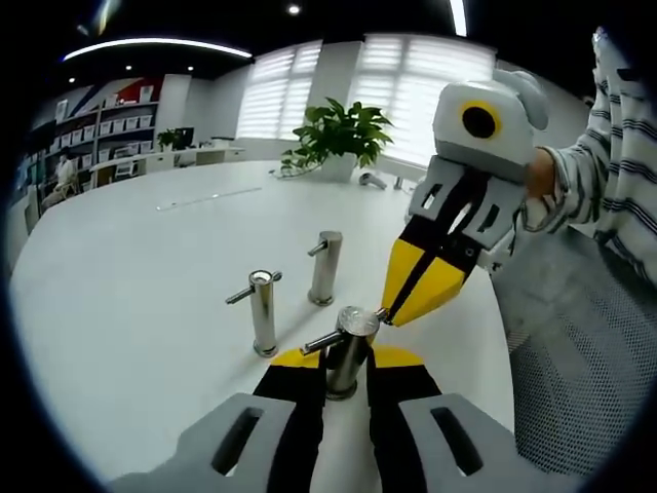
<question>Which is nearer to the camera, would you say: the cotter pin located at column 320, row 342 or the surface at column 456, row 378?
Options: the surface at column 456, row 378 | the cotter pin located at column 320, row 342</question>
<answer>the cotter pin located at column 320, row 342</answer>
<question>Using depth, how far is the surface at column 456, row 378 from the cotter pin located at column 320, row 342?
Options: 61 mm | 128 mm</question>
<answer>128 mm</answer>
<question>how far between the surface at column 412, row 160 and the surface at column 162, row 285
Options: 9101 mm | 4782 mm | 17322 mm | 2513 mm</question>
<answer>2513 mm</answer>
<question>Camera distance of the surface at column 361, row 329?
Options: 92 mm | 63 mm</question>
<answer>92 mm</answer>
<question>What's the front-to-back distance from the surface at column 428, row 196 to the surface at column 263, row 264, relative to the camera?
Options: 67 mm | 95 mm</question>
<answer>95 mm</answer>
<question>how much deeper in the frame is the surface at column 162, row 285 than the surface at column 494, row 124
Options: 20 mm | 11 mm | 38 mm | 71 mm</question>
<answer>71 mm</answer>
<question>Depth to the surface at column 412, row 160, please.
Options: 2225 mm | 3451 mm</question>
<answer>2225 mm</answer>
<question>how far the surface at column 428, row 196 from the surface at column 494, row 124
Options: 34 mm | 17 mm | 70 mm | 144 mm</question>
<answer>70 mm</answer>
